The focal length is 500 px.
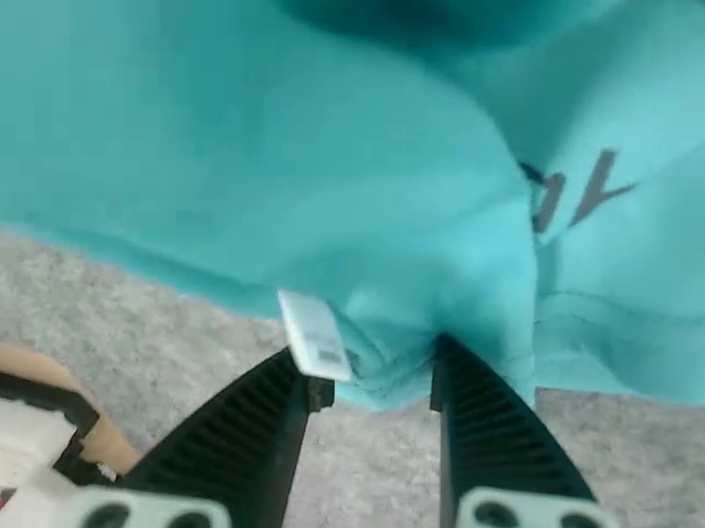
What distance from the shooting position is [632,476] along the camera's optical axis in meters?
0.14

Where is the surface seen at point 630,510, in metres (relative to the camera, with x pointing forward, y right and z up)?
(0.145, 0.082, -0.073)

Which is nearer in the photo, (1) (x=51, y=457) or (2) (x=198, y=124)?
(2) (x=198, y=124)

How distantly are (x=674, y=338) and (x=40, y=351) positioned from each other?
186 mm

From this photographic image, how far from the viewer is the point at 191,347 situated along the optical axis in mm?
150

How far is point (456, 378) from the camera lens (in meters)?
0.10

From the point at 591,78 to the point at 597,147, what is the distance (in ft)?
0.04

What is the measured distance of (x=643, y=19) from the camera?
7.9cm

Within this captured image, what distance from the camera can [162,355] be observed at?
15.5 cm

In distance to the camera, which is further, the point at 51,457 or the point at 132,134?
the point at 51,457

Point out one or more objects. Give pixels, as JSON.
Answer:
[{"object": "white label", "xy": [314, 330]}]

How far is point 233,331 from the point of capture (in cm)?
14.2

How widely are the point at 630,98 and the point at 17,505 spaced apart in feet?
0.71

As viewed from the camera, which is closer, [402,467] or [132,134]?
[132,134]

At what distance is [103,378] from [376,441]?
9.4cm

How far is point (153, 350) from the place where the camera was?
155 mm

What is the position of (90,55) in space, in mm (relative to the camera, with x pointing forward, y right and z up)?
(103, -54, 43)

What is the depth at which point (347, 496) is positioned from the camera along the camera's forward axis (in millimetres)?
174
